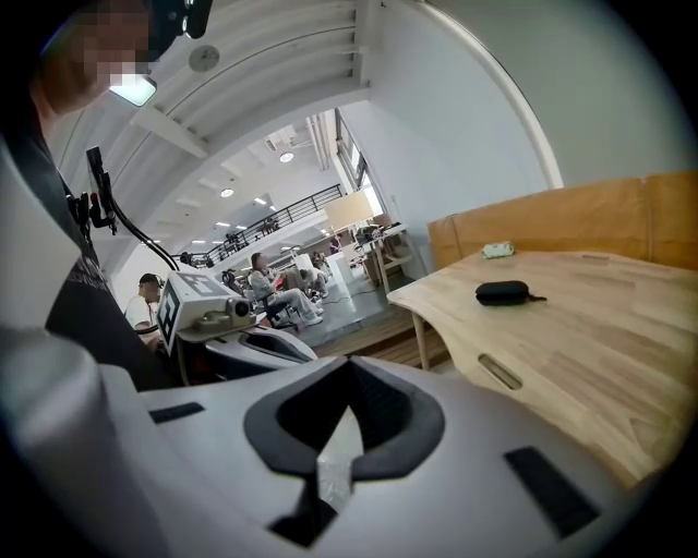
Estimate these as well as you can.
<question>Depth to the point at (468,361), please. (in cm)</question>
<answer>Approx. 29.2 centimeters</answer>
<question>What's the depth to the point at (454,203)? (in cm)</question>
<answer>Approx. 111.0 centimeters</answer>
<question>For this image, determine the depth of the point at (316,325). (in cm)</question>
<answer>Approx. 215.1 centimeters</answer>
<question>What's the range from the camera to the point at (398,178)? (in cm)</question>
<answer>Approx. 181.0 centimeters</answer>
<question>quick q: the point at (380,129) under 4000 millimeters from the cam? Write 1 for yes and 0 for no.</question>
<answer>1</answer>
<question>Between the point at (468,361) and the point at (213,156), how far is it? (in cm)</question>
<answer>Approx. 248.1 centimeters</answer>
